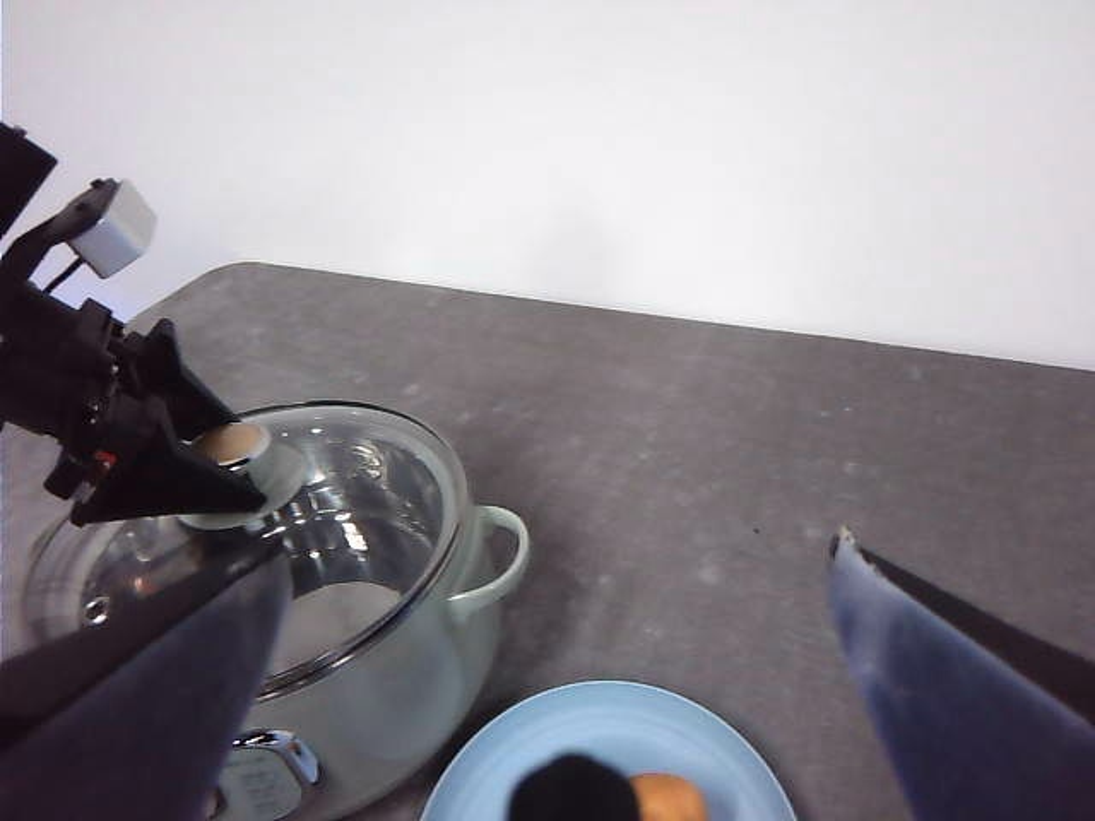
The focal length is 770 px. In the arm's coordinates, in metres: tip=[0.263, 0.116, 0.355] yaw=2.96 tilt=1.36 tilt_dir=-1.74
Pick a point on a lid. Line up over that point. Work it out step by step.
Lid: pixel (363, 486)
Where the gripper would land: below the picture
Offset right in the picture ≈ -0.147 m
Offset up in the picture ≈ 0.315 m
Picture right, in the arm's axes = (cos(yaw), sin(yaw)) = (cos(2.96), sin(2.96)) = (-0.984, 0.181)
Picture up, in the arm's axes = (-sin(yaw), cos(yaw)) = (-0.181, -0.984)
Move = offset right × picture right + offset up × picture up = -0.147 × (-0.984, 0.181) + 0.315 × (-0.181, -0.984) = (0.088, -0.337) m
Goal = tip + move = (0.263, 0.116) + (0.088, -0.337) = (0.351, -0.221) m
Distance to move = √(0.088² + (-0.337)²) = 0.348 m
Lined up before the move (within 0.02 m)? 0.348 ≥ 0.02, so no
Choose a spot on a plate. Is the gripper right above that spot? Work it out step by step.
Plate: pixel (640, 727)
Where the gripper would land: below the picture
Offset right in the picture ≈ 0.033 m
Offset up in the picture ≈ 0.182 m
Picture right, in the arm's axes = (cos(yaw), sin(yaw)) = (cos(2.96), sin(2.96)) = (-0.984, 0.181)
Picture up, in the arm's axes = (-sin(yaw), cos(yaw)) = (-0.181, -0.984)
Move = offset right × picture right + offset up × picture up = 0.033 × (-0.984, 0.181) + 0.182 × (-0.181, -0.984) = (-0.065, -0.173) m
Goal = tip + move = (0.263, 0.116) + (-0.065, -0.173) = (0.198, -0.057) m
Distance to move = √((-0.065)² + (-0.173)²) = 0.185 m
Lined up (within 0.02 m)? 0.185 ≥ 0.02, so no
